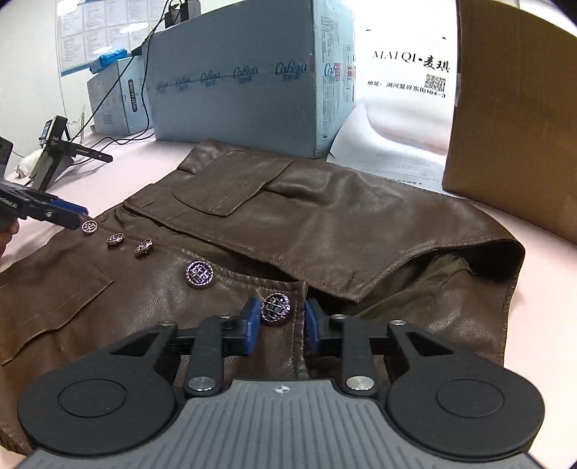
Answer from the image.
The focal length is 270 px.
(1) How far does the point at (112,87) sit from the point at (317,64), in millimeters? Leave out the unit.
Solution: 727
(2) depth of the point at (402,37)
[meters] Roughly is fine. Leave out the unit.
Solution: 0.46
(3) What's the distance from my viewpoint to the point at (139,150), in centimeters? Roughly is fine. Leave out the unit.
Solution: 57
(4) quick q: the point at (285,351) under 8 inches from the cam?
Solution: yes
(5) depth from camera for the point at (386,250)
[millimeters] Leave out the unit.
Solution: 193
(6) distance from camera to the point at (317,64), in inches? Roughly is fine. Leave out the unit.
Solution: 13
